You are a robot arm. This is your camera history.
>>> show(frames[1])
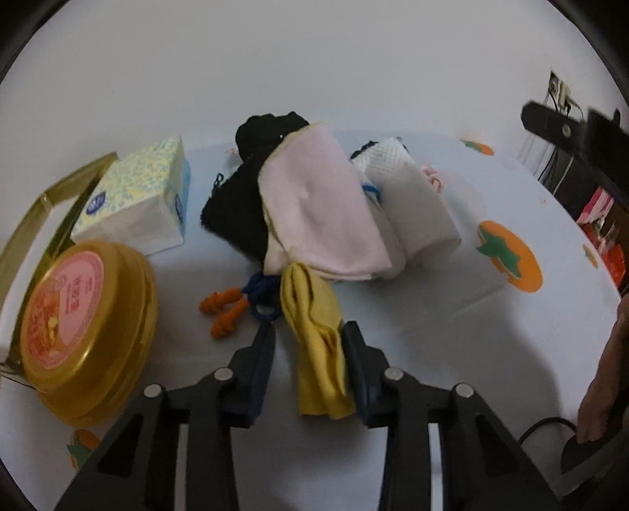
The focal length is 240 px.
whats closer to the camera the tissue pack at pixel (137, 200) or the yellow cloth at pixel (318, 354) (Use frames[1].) The yellow cloth.
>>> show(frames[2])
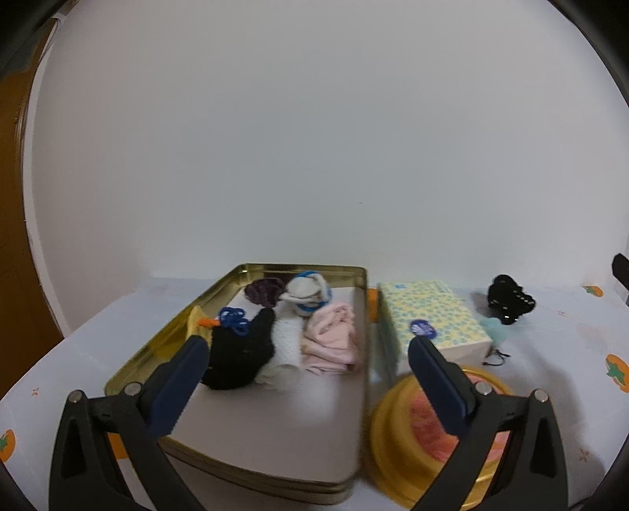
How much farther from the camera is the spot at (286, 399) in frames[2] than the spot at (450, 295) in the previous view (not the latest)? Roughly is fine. 4 cm.
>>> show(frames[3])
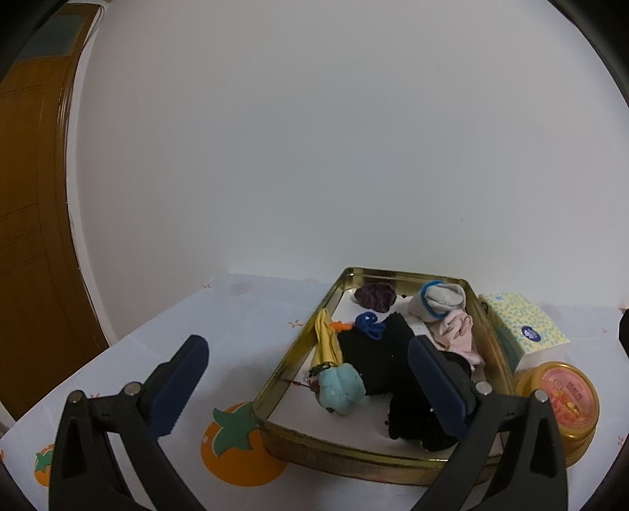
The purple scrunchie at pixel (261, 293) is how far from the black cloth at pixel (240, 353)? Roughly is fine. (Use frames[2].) 12 cm.
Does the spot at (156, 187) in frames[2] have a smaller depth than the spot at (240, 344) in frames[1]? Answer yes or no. No.
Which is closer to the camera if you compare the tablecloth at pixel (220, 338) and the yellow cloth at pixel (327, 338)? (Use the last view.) The yellow cloth.
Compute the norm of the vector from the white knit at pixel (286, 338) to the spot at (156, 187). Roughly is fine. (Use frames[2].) 38 cm.
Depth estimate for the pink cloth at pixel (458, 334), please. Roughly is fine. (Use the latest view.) 21 cm.
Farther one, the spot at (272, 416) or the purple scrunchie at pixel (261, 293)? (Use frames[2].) The purple scrunchie at pixel (261, 293).
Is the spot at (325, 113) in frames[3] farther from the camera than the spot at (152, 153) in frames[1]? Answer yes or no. Yes.
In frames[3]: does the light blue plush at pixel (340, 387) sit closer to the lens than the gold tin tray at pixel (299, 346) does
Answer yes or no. Yes.
